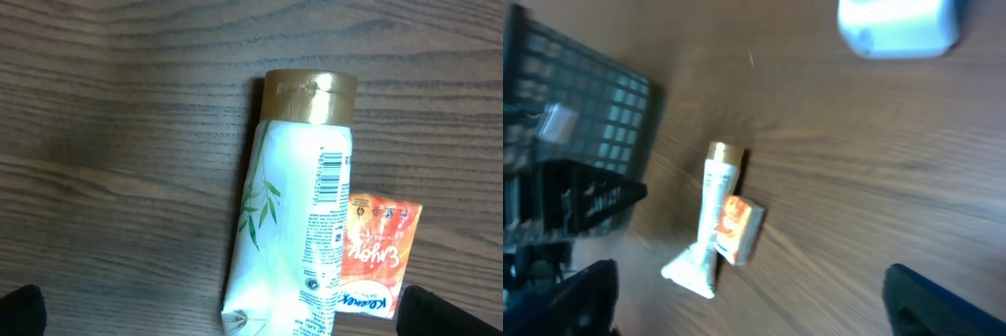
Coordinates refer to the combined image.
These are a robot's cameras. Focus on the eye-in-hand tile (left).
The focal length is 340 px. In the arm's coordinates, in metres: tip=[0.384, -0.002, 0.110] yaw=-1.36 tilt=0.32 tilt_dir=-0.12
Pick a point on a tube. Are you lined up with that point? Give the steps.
Tube: at (292, 248)
Going straight down, the gripper lands at: (195, 210)
Error right in the image ≈ 0.050 m
Error up in the image ≈ -0.012 m
Image right, in the arm's axes = (cos(yaw), sin(yaw)) = (cos(-1.36), sin(-1.36)) = (0.209, -0.978)
Image up, in the arm's axes = (-sin(yaw), cos(yaw)) = (0.978, 0.209)
Move = error right × image right + error up × image up = 0.050 × (0.209, -0.978) + (-0.012) × (0.978, 0.209) = (-0.001, -0.051) m
Target = tip + move = (0.384, -0.002) + (-0.001, -0.051) = (0.383, -0.053) m
Distance to move = √((-0.001)² + (-0.051)²) = 0.051 m
Lined up (within 0.02 m)? 0.051 ≥ 0.02, so no
